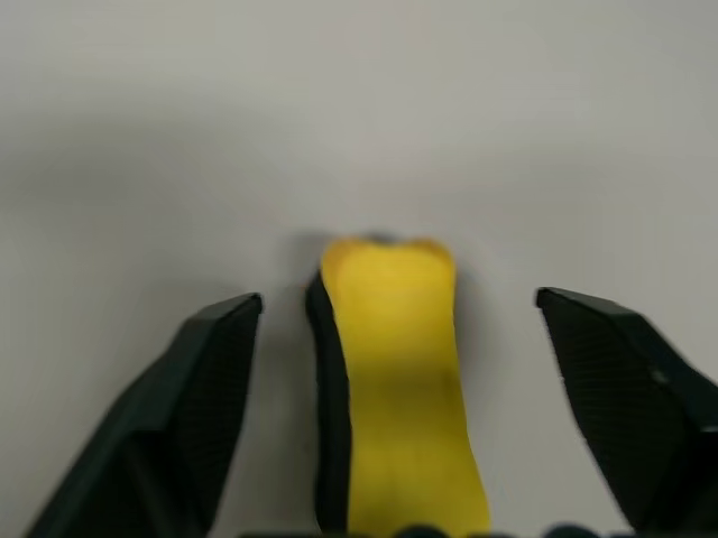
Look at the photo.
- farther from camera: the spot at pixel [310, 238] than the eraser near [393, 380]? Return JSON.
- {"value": true}
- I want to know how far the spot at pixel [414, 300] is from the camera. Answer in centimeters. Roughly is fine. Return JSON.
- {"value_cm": 12}
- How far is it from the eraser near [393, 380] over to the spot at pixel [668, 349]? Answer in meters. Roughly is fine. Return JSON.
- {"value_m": 0.06}
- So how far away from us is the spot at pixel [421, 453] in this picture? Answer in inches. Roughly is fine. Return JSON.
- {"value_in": 4}
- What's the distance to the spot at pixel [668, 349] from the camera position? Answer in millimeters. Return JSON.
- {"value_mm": 71}
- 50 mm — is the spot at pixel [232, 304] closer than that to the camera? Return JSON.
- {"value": false}
